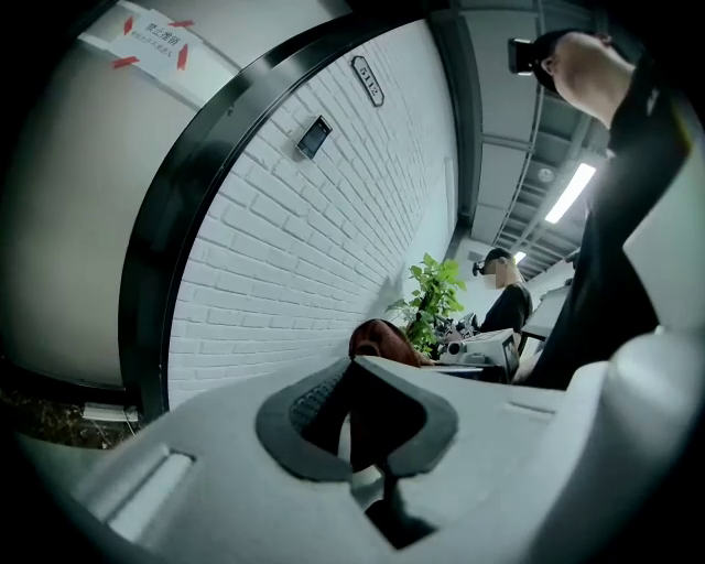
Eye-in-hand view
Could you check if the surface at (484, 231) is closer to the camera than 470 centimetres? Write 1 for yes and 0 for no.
1
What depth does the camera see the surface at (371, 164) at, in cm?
71.3
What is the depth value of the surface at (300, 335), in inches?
31.2
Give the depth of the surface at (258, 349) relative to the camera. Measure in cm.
61.9
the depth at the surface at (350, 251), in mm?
857
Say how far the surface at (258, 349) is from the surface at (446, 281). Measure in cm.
157.7
